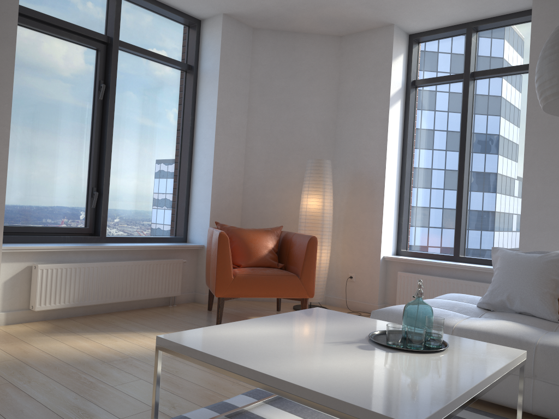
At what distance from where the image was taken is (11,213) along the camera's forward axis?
3.96m

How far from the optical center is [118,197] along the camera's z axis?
4685mm

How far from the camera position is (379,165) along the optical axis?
5021 millimetres

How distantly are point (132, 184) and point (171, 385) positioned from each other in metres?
2.65

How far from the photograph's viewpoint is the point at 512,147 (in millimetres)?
4632

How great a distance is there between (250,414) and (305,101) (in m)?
3.81

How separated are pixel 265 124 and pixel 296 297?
6.89 feet

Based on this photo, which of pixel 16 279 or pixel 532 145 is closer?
pixel 16 279

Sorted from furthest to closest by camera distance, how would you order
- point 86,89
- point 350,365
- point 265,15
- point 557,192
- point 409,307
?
1. point 265,15
2. point 86,89
3. point 557,192
4. point 409,307
5. point 350,365

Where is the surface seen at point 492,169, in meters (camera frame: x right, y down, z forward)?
(2.08, -0.39, 4.74)

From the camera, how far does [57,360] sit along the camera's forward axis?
2.90 meters

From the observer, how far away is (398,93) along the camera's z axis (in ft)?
16.8

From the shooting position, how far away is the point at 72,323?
12.6ft

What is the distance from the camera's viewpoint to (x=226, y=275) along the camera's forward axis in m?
3.94

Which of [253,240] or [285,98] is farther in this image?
[285,98]

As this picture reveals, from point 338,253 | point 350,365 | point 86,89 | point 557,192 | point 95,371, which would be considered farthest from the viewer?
point 338,253

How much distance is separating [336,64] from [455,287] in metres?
2.71

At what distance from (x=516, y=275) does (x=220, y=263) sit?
2157 mm

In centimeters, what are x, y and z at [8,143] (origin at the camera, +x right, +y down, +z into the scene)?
(-195, -48, 348)

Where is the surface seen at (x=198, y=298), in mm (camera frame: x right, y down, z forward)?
(-837, 916, 4996)

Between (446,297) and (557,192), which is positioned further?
(557,192)

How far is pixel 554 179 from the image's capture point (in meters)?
3.98

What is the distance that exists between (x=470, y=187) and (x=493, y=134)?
0.56 meters
